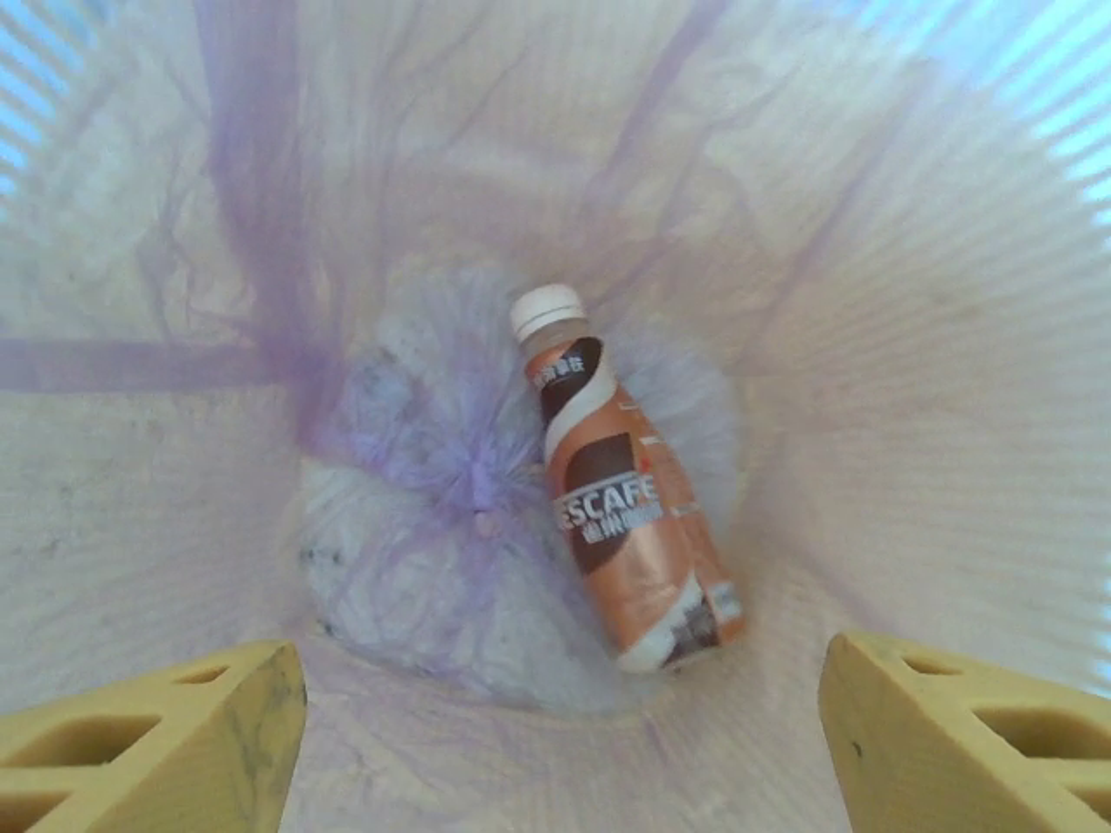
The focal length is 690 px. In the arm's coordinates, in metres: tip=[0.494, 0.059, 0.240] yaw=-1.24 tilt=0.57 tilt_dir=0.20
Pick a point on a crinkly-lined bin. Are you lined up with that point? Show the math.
Crinkly-lined bin: at (938, 382)
Spot straight below the gripper: (523, 551)
Error right in the picture: about 0.121 m
Error up in the picture: about 0.056 m
Picture right, in the arm's axes = (cos(yaw), sin(yaw)) = (cos(-1.24), sin(-1.24)) = (0.325, -0.946)
Picture up, in the arm's axes = (-sin(yaw), cos(yaw)) = (0.946, 0.325)
Move = error right * picture right + error up * picture up = 0.121 * (0.325, -0.946) + 0.056 * (0.946, 0.325) = (0.092, -0.096) m
Target = tip + move = (0.494, 0.059) + (0.092, -0.096) = (0.586, -0.037) m
Length of the move = sqrt(0.092^2 + (-0.096)^2) = 0.133 m
Lined up (within 0.02 m)? 0.133 >= 0.02, so no
